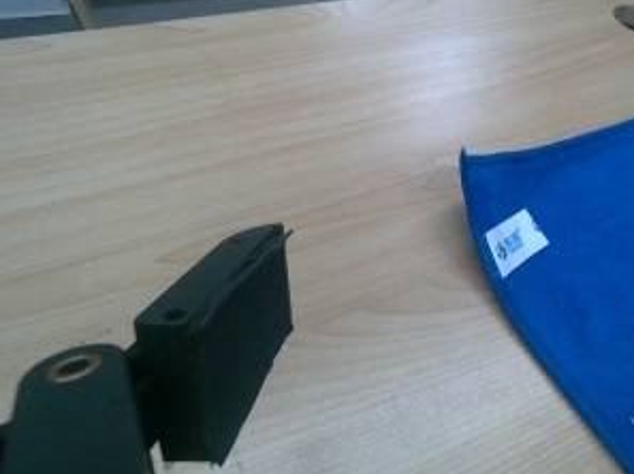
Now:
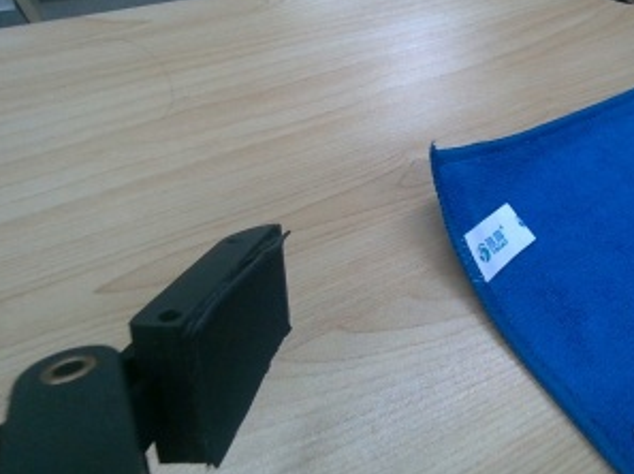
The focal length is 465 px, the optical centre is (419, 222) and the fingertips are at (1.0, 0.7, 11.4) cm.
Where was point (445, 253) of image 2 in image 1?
[466, 250]
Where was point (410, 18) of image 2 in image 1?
[444, 38]
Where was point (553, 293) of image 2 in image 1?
[563, 293]
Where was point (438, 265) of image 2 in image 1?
[459, 260]
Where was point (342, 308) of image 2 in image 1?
[369, 291]
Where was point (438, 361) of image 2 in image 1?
[453, 344]
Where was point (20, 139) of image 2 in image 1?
[95, 127]
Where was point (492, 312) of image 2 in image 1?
[505, 305]
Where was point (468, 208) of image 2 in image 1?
[490, 210]
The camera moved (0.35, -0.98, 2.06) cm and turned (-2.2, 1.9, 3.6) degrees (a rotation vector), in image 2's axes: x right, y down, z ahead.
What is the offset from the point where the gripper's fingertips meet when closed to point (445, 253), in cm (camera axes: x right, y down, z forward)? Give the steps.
Same point in image 1: (466, 250)
Lens distortion: small
With the camera's turn undone = (466, 250) rotated by (2.2, -1.9, -3.6) degrees = (452, 230)
Parallax in y = 230 − 253 = -23 px
Pixels from centre = 230 − 222 = 8 px
Depth = (focal length × move down − pixels from centre × move ahead) / parallax = (465 × (-0.98) − 8 × 2.06) / (-23) = (-455.7 − 16.48) / (-23) = -472.18 / (-23) = 20.5 cm
Right of the camera = (x − centre x) × depth / focal length = (445 − 419) × 20.5 / 465 = 1.1 cm
Down from the camera = (y − centre y) × depth / focal length = (253 − 222) × 20.5 / 465 = 1.4 cm
Offset = (right, down, depth) − fingertips = (1.1, 1.4, 20.5) − (1.0, 0.7, 11.4) = (0.1, 0.7, 9.1) cm
Between the fingers? no
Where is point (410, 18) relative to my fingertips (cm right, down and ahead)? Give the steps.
Same point in image 1: (444, 38)
Lens distortion: small
With the camera's turn undone = (444, 38) rotated by (2.2, -1.9, -3.6) degrees = (417, 16)
Parallax in x = 417 − 410 = 7 px, too small to triangulate
Estimated depth ≈ 30.1 cm
Right of the camera = (x − centre x) × depth / focal length = (410 − 419) × 30.1 / 465 = -0.6 cm
Down from the camera = (y − centre y) × depth / focal length = (18 − 222) × 30.1 / 465 = -13.2 cm
Offset = (right, down, depth) − fingertips = (-0.6, -13.2, 30.1) − (1.0, 0.7, 11.4) = (-1.6, -13.9, 18.7) cm
Between the fingers? no
